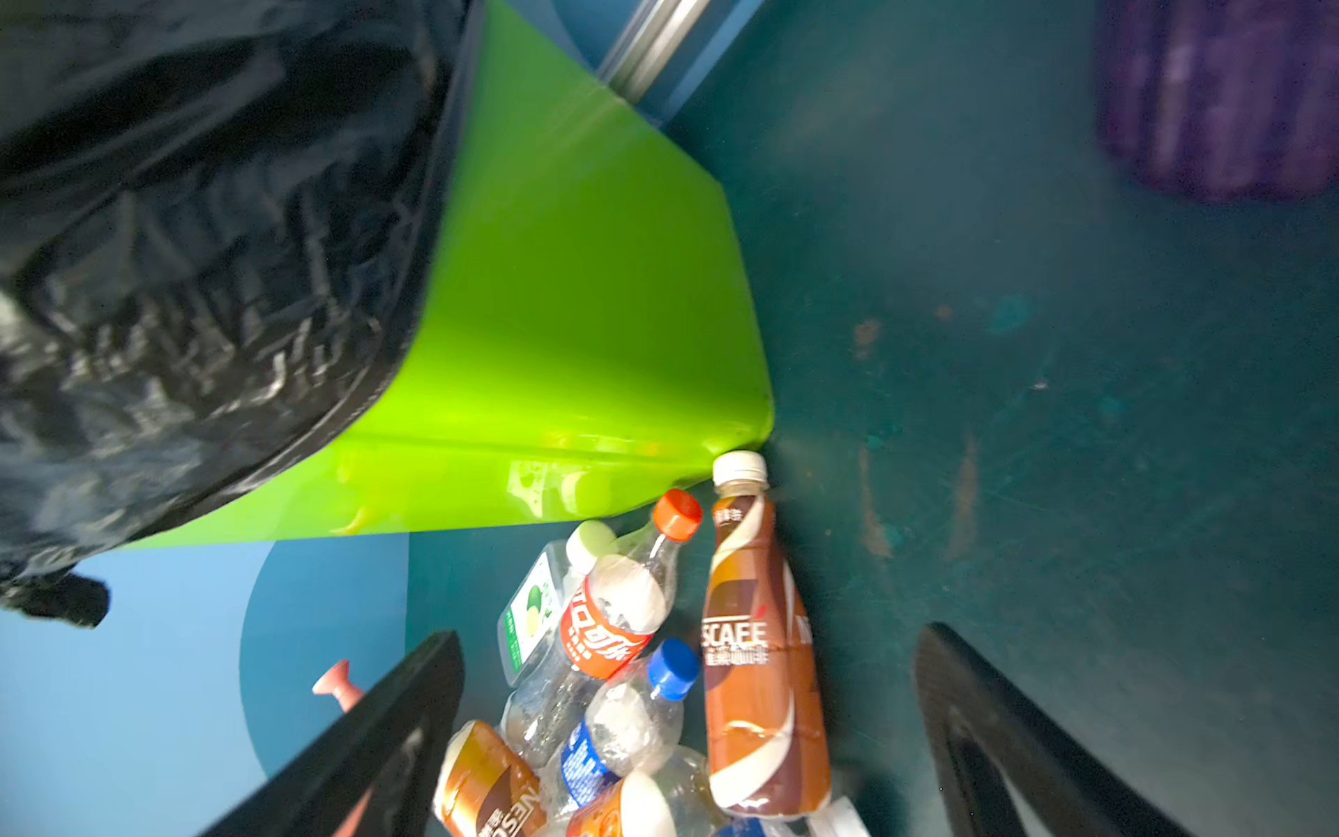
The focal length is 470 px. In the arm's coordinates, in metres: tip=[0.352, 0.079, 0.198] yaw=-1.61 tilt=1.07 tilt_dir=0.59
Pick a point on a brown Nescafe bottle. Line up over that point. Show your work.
Brown Nescafe bottle: at (764, 707)
Where the gripper would land: (962, 592)
Gap right in the picture: about -0.076 m
Gap up in the picture: about -0.047 m
Picture right, in the arm's axes = (cos(yaw), sin(yaw)) = (cos(-1.61), sin(-1.61)) = (-0.039, -0.999)
Picture up, in the arm's axes = (-sin(yaw), cos(yaw)) = (0.999, -0.039)
Move = gap right * picture right + gap up * picture up = -0.076 * (-0.039, -0.999) + (-0.047) * (0.999, -0.039) = (-0.044, 0.078) m
Target = tip + move = (0.352, 0.079) + (-0.044, 0.078) = (0.308, 0.157) m
Length of the move = sqrt((-0.044)^2 + 0.078^2) = 0.090 m
Lined up before the move (within 0.02 m)? 0.090 >= 0.02, so no
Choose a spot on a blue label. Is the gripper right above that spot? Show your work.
Blue label: at (588, 777)
Where the gripper would land: (962, 592)
Gap right in the picture: about -0.221 m
Gap up in the picture: about -0.111 m
Picture right, in the arm's axes = (cos(yaw), sin(yaw)) = (cos(-1.61), sin(-1.61)) = (-0.039, -0.999)
Picture up, in the arm's axes = (-sin(yaw), cos(yaw)) = (0.999, -0.039)
Move = gap right * picture right + gap up * picture up = -0.221 * (-0.039, -0.999) + (-0.111) * (0.999, -0.039) = (-0.102, 0.225) m
Target = tip + move = (0.352, 0.079) + (-0.102, 0.225) = (0.250, 0.304) m
Length of the move = sqrt((-0.102)^2 + 0.225^2) = 0.247 m
Lined up (within 0.02 m)? 0.247 >= 0.02, so no
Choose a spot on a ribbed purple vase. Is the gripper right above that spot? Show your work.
Ribbed purple vase: at (1215, 74)
Where the gripper would land: (962, 592)
Gap right in the picture: about 0.110 m
Gap up in the picture: about 0.132 m
Picture right, in the arm's axes = (cos(yaw), sin(yaw)) = (cos(-1.61), sin(-1.61)) = (-0.039, -0.999)
Picture up, in the arm's axes = (-sin(yaw), cos(yaw)) = (0.999, -0.039)
Move = gap right * picture right + gap up * picture up = 0.110 * (-0.039, -0.999) + 0.132 * (0.999, -0.039) = (0.128, -0.115) m
Target = tip + move = (0.352, 0.079) + (0.128, -0.115) = (0.480, -0.036) m
Length of the move = sqrt(0.128^2 + (-0.115)^2) = 0.172 m
Lined up (within 0.02 m)? 0.172 >= 0.02, so no
